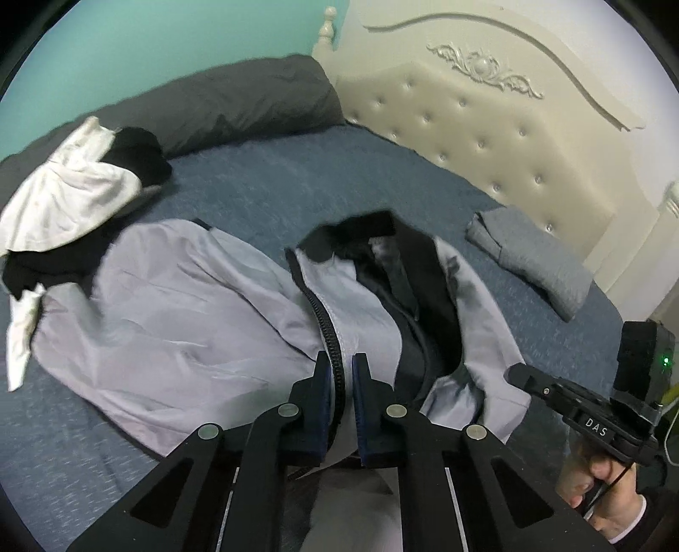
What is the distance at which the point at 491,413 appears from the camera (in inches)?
5.59

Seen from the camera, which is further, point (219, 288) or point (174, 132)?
point (174, 132)

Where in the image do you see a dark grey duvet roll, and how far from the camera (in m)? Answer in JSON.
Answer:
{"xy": [238, 102], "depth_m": 0.537}

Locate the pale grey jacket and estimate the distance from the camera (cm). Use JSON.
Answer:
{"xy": [170, 323], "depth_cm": 18.5}

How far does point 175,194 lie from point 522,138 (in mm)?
811

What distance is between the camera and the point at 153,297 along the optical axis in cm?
19.7

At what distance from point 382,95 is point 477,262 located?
0.557 metres

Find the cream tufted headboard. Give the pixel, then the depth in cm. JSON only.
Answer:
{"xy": [488, 128], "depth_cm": 50.0}

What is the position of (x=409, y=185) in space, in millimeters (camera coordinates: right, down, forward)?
(170, -233, 564)

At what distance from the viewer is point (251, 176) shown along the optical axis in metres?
0.484

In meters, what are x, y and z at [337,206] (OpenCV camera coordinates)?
(-0.001, -0.142, 0.458)

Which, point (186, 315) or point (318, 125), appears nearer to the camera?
point (186, 315)

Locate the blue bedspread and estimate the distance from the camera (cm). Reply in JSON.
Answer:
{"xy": [263, 183], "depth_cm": 47.3}

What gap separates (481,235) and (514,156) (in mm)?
307

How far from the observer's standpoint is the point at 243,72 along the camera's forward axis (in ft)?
1.717

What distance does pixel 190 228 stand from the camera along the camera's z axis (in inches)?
9.31

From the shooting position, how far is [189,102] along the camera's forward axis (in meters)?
0.474

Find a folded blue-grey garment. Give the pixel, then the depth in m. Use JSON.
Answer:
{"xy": [535, 263], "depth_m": 0.404}

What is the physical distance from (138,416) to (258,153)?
610 millimetres

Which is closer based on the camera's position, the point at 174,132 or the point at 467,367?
the point at 467,367

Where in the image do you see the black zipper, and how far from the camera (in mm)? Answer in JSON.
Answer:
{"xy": [333, 340], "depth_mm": 123}

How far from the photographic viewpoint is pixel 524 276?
415 mm

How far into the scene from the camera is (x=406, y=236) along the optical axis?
188 millimetres
